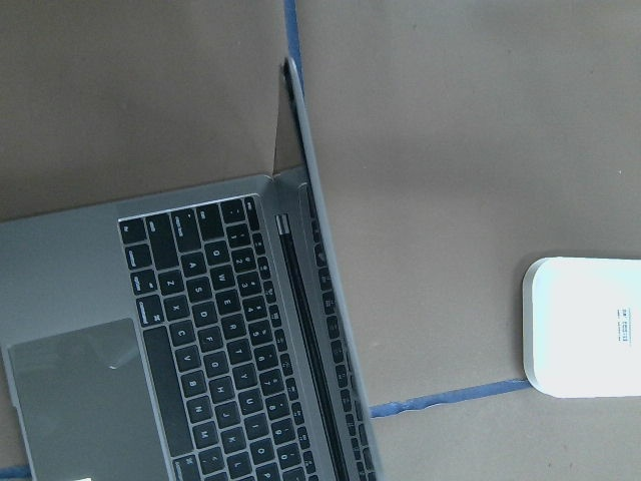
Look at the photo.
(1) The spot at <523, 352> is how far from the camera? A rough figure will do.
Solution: It's 0.41 meters away.
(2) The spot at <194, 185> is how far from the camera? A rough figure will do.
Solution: It's 0.36 meters away.
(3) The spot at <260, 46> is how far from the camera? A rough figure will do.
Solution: It's 0.38 meters away.
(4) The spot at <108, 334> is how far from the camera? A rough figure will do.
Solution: It's 0.34 meters away.
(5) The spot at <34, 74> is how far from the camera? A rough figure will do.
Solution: It's 0.35 meters away.
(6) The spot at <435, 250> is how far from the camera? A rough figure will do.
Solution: It's 0.40 meters away.
